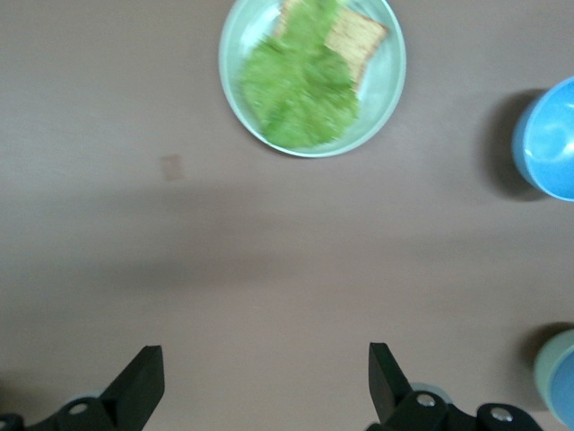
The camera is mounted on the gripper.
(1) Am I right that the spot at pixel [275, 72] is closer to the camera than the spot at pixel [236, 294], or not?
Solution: yes
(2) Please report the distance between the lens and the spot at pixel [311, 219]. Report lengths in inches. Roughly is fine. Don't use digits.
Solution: seventeen inches
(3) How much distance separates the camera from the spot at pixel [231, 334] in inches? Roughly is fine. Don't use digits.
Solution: eighteen inches
